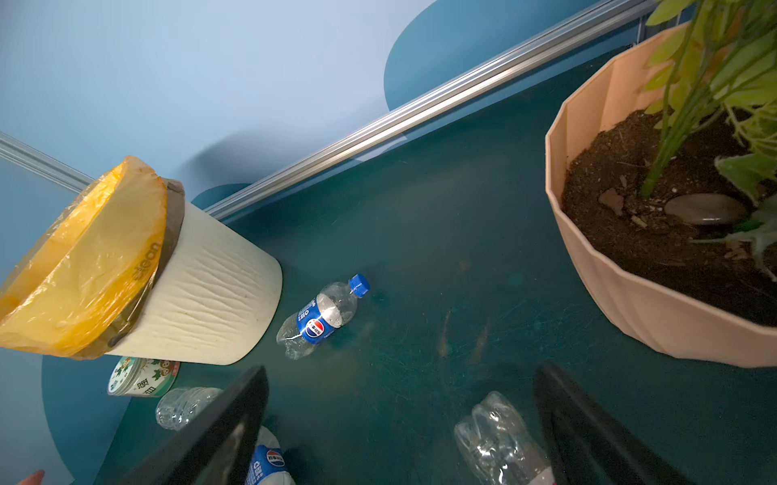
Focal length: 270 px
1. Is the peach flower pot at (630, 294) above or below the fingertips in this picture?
above
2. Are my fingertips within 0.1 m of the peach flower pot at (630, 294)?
no
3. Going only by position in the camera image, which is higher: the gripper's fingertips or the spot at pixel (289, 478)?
the gripper's fingertips
